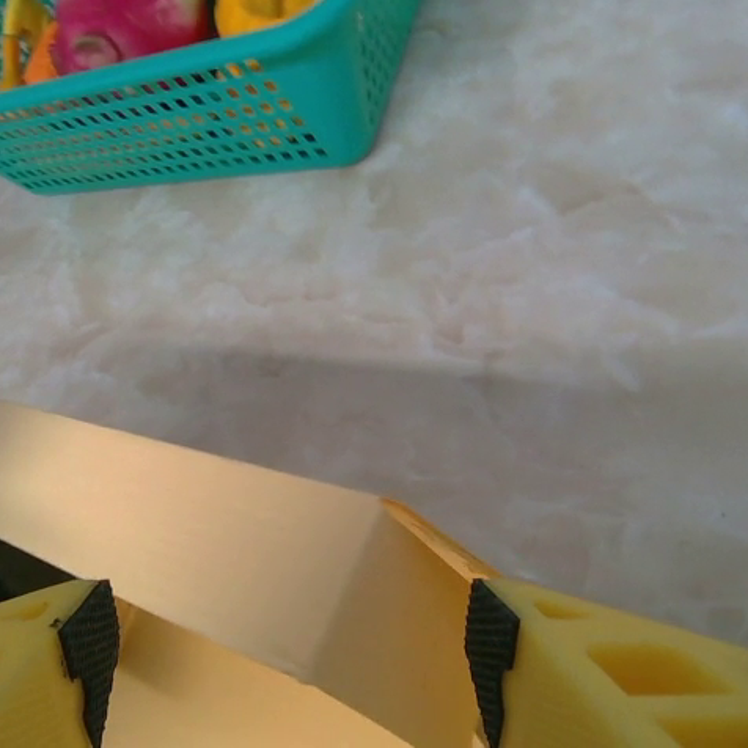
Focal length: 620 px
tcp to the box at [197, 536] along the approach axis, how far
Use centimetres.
About 4cm.
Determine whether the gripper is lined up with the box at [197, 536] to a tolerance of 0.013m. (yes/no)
No.
